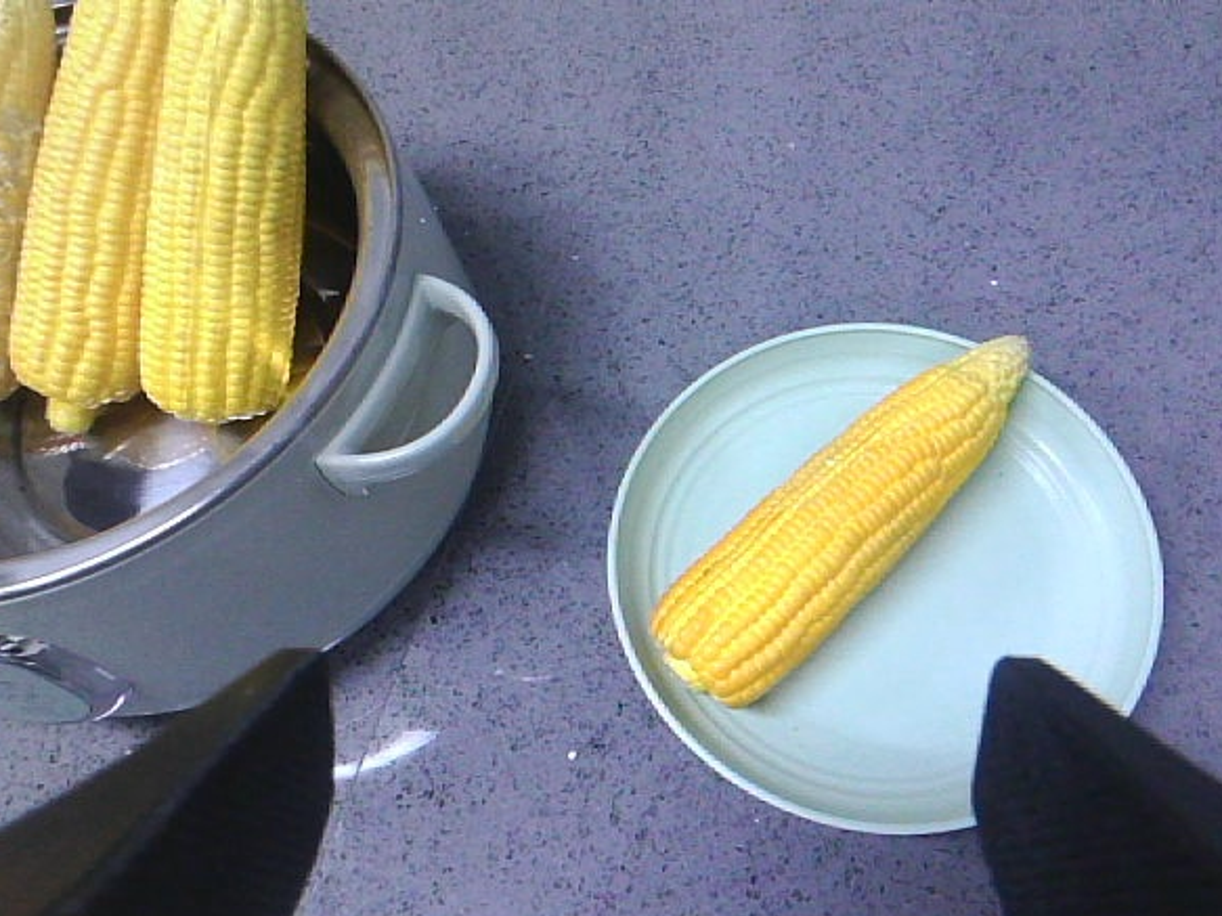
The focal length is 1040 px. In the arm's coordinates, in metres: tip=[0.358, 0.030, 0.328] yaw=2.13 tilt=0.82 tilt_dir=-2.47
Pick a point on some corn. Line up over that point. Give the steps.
Corn: at (759, 602)
Going straight down, the gripper lands at: (733, 890)
Gap right in the picture ~ 0.012 m
Gap up in the picture ~ 0.087 m
Picture right, in the arm's axes = (cos(yaw), sin(yaw)) = (cos(2.13), sin(2.13)) = (-0.531, 0.848)
Picture up, in the arm's axes = (-sin(yaw), cos(yaw)) = (-0.848, -0.531)
Move = gap right * picture right + gap up * picture up = 0.012 * (-0.531, 0.848) + 0.087 * (-0.848, -0.531) = (-0.080, -0.036) m
New position = tip + move = (0.358, 0.030) + (-0.080, -0.036) = (0.278, -0.006) m
Distance to move = sqrt((-0.080)**2 + (-0.036)**2) = 0.088 m
Lined up before moving (within 0.02 m)? 0.088 >= 0.02, so no
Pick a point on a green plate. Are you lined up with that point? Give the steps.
Green plate: at (1038, 564)
Going straight down, the gripper lands at: (733, 890)
Gap right in the picture ~ 0.116 m
Gap up in the picture ~ 0.113 m
Picture right, in the arm's axes = (cos(yaw), sin(yaw)) = (cos(2.13), sin(2.13)) = (-0.531, 0.848)
Picture up, in the arm's axes = (-sin(yaw), cos(yaw)) = (-0.848, -0.531)
Move = gap right * picture right + gap up * picture up = 0.116 * (-0.531, 0.848) + 0.113 * (-0.848, -0.531) = (-0.157, 0.038) m
New position = tip + move = (0.358, 0.030) + (-0.157, 0.038) = (0.201, 0.068) m
Distance to move = sqrt((-0.157)**2 + 0.038**2) = 0.162 m
Lined up (within 0.02 m)? 0.162 >= 0.02, so no
